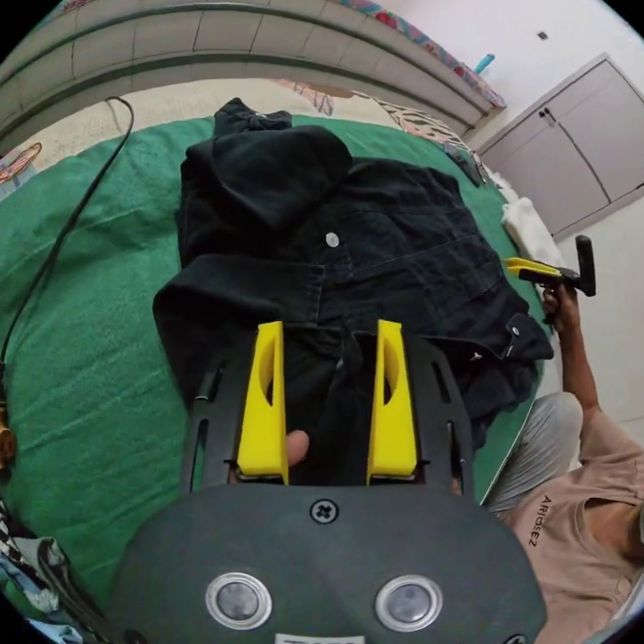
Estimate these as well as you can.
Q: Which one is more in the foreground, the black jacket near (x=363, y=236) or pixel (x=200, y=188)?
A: Pixel (x=200, y=188).
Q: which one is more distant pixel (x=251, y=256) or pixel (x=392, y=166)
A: Pixel (x=392, y=166).
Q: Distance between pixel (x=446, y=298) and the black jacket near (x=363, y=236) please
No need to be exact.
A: Approx. 0.17 m.
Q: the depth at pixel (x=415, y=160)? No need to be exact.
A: Approx. 0.48 m.
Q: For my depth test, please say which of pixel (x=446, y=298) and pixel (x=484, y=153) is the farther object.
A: Pixel (x=484, y=153).
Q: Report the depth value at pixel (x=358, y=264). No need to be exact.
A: Approx. 0.31 m.
